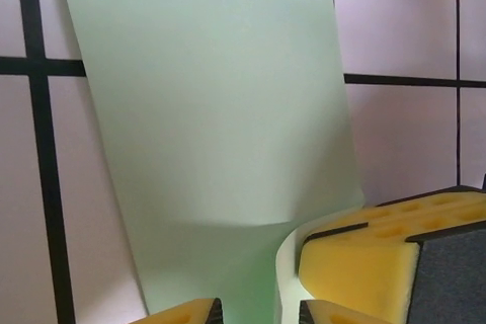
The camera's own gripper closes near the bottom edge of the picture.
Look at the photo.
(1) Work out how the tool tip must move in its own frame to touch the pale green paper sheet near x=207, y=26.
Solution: left 1.6 centimeters / up 5.8 centimeters / forward 5.3 centimeters
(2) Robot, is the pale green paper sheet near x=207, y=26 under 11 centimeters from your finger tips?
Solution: yes
